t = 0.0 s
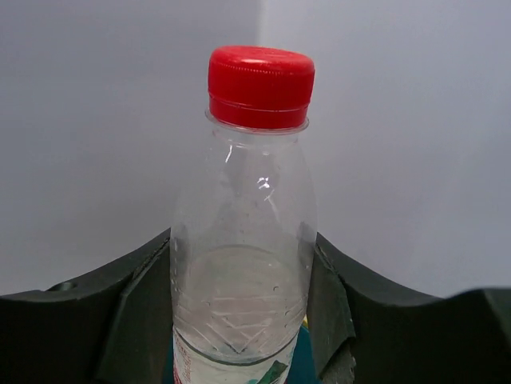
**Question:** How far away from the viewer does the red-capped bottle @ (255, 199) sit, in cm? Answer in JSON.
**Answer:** {"result_cm": 9.3}

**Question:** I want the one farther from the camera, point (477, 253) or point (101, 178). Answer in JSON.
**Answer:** {"result": "point (101, 178)"}

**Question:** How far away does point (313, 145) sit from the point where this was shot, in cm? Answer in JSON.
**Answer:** {"result_cm": 34.0}

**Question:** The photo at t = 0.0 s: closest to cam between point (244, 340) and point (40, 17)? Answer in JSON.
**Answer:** {"result": "point (244, 340)"}

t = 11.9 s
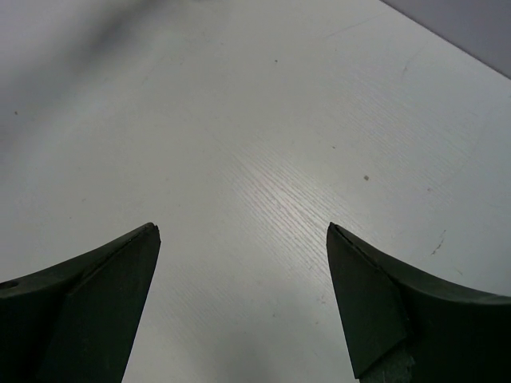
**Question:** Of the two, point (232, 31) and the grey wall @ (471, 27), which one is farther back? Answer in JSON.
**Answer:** {"result": "point (232, 31)"}

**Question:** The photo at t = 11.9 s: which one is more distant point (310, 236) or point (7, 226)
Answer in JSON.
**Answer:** {"result": "point (7, 226)"}

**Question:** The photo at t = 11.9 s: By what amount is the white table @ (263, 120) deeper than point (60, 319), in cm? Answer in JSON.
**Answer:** {"result_cm": 34.5}

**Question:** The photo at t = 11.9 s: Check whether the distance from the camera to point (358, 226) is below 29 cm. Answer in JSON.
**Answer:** {"result": false}

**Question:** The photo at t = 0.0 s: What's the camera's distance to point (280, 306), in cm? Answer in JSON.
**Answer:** {"result_cm": 10.8}

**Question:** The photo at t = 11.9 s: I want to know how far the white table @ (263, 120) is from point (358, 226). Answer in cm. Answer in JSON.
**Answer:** {"result_cm": 18.5}

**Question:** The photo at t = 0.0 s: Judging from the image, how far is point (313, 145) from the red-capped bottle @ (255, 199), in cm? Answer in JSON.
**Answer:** {"result_cm": 26.1}

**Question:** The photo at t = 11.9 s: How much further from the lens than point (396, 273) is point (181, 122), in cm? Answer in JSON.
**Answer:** {"result_cm": 34.9}

